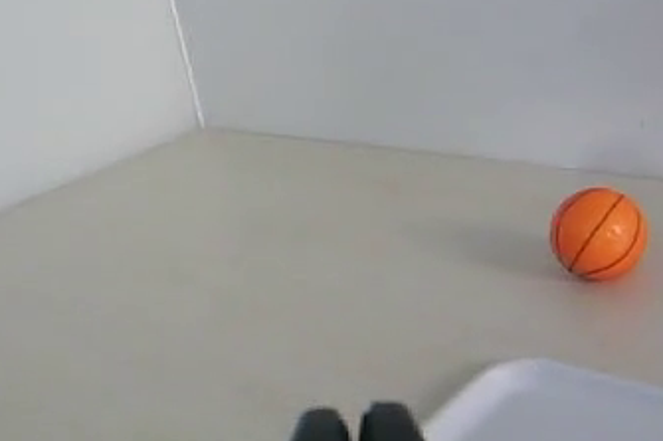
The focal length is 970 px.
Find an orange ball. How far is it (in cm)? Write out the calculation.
Location: (596, 232)
Edge pixels: (549, 234), (646, 234)
Size in the image = 646 - 549 = 97 px
Physical size ~ 5.8 cm
Distance from the camera = focal length * physical size / size in the image = 970 * 5.8 / 97 = 58.0 cm
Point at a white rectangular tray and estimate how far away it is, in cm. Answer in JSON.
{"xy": [553, 386], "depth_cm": 53.2}
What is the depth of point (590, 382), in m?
0.52
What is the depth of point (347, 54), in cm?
98.4
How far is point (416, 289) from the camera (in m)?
0.68
